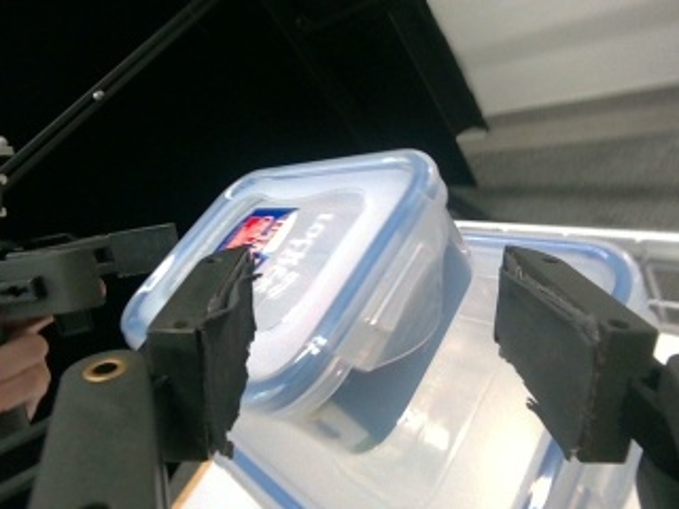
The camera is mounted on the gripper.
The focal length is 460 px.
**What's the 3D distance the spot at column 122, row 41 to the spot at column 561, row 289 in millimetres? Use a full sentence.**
The distance separating the spot at column 122, row 41 and the spot at column 561, row 289 is roughly 1293 mm.

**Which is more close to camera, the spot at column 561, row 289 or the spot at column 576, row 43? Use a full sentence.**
Comparing how far the spot at column 561, row 289 and the spot at column 576, row 43 are from the camera, the nearer is the spot at column 561, row 289.

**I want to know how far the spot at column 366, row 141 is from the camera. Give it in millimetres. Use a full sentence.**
The scene depth at the spot at column 366, row 141 is 1606 mm.

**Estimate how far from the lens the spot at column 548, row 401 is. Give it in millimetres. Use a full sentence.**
Along the camera's viewing axis, the spot at column 548, row 401 is 85 mm out.

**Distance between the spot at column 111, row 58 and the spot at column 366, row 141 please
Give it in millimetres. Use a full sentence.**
Measured point to point, the spot at column 111, row 58 and the spot at column 366, row 141 are 820 mm apart.

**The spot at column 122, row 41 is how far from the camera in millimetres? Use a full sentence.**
From the lens, the spot at column 122, row 41 is about 1115 mm away.

